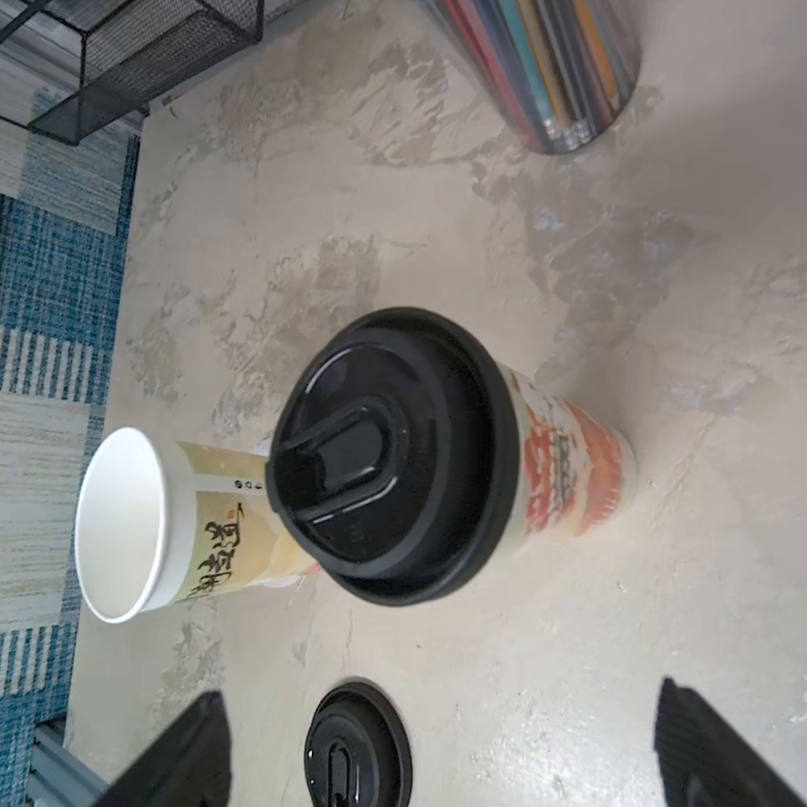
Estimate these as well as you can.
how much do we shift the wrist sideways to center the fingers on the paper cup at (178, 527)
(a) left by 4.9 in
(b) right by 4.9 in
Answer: a
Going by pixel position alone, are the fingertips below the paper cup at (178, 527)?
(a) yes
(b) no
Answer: a
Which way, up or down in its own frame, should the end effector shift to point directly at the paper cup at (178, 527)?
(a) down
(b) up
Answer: a
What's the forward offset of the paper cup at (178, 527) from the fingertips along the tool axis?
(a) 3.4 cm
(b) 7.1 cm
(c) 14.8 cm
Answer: c
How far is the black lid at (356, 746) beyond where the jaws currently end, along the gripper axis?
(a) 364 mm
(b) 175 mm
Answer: b
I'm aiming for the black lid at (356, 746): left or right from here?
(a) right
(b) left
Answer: b
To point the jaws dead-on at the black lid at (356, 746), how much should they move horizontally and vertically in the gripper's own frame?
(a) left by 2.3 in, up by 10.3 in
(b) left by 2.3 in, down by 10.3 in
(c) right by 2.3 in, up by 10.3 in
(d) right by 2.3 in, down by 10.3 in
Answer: b
